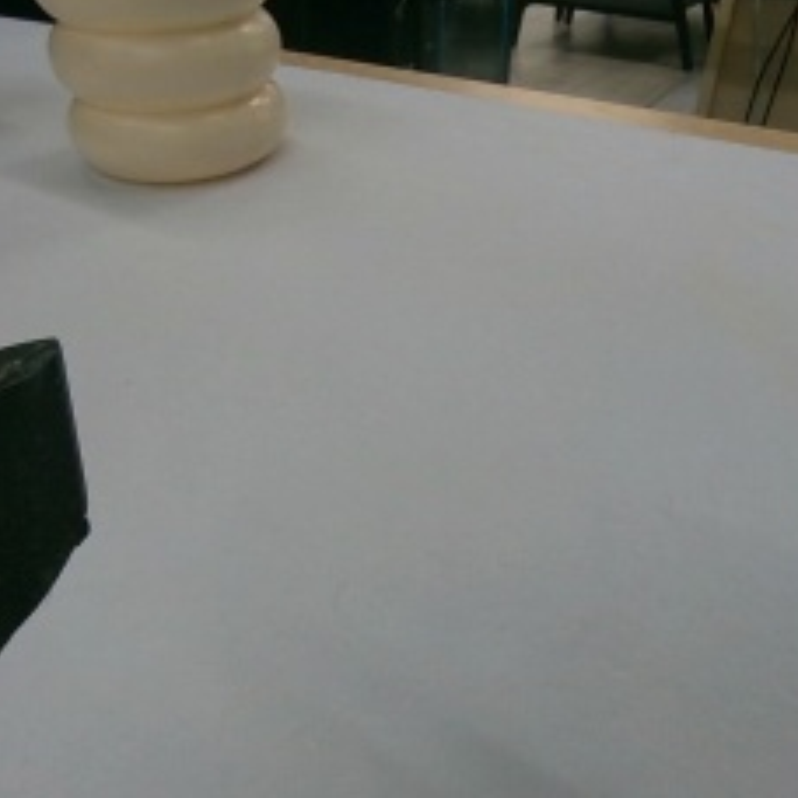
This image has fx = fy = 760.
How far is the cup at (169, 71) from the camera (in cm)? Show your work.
Actual size ~ 9.3 cm
Edges: (57, 71), (274, 71)
Apparent size = 274 - 57 = 217 px
Distance = focal length * actual size / apparent size = 760 * 9.3 / 217 = 32.6 cm
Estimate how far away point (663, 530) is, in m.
0.178
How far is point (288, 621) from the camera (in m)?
0.160
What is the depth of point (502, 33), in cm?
209.1
